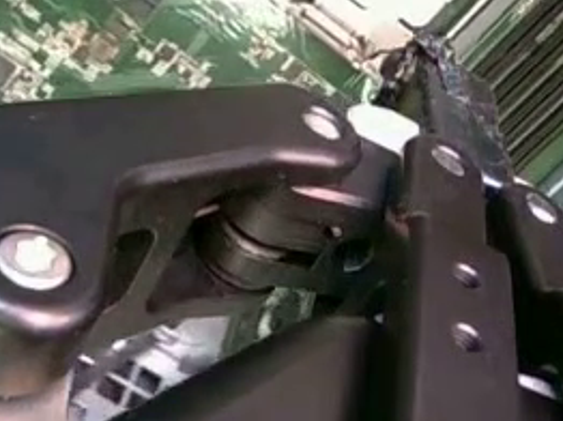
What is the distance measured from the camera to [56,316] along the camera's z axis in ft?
0.235

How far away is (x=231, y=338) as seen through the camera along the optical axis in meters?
0.357

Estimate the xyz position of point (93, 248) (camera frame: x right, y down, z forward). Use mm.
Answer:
(-17, 3, 79)

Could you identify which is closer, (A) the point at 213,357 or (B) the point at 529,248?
(B) the point at 529,248

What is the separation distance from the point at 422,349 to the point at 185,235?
46mm

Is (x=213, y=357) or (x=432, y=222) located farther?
(x=213, y=357)

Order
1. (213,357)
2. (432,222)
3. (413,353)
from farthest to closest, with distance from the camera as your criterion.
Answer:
(213,357), (432,222), (413,353)

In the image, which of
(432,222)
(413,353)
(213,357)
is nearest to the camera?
(413,353)

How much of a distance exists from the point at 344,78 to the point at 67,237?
0.671 ft

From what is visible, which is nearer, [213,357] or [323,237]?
[323,237]

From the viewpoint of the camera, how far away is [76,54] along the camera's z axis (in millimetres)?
282

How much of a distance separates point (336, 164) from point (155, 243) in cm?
2.6

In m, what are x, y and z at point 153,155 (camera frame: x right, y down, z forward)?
(-0.014, -0.006, 0.095)

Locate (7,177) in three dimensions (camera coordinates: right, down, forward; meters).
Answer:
(-0.025, -0.003, 0.082)

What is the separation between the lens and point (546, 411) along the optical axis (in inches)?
3.62

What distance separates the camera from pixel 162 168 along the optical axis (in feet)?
0.308

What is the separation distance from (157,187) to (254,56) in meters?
0.187

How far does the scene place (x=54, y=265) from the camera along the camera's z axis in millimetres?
76

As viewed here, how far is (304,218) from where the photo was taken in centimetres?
11.3

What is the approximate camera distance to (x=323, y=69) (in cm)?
27.4

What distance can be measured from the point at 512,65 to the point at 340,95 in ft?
0.185

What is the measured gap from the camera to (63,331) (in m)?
0.072

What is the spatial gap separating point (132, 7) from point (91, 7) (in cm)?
1.3
